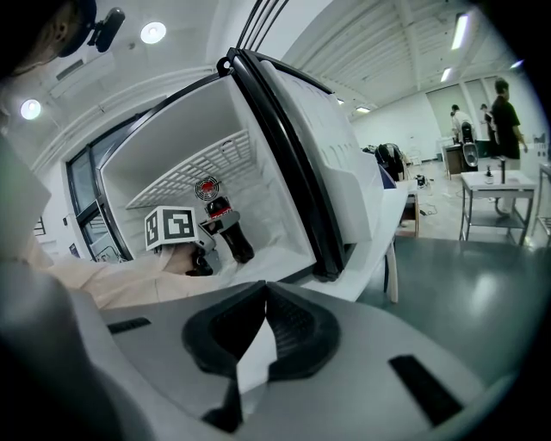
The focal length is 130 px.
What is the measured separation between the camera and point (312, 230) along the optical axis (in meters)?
0.226

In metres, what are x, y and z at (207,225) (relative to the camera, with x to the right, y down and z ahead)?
(-0.126, 0.011, 0.248)

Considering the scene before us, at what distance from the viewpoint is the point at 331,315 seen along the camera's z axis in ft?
0.179

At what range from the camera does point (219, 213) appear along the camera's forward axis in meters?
0.320

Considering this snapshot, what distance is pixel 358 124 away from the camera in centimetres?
355.5

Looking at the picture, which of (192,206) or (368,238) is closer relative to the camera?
(368,238)

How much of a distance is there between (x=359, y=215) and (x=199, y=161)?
0.331m

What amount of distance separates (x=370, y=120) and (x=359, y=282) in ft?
19.078

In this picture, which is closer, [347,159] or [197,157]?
[197,157]

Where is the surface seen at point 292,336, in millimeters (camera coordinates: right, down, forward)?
(15, 78, 69)

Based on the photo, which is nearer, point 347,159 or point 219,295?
point 219,295

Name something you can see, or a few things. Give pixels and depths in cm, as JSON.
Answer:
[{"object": "bottle", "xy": [237, 242], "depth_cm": 34.7}]

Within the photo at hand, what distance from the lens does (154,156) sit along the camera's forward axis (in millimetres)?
255

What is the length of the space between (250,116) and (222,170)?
0.230 m

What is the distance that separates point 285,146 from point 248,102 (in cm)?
11.6

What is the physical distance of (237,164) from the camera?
39.2 centimetres

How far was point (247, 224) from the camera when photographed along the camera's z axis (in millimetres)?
432

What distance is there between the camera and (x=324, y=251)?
217 mm
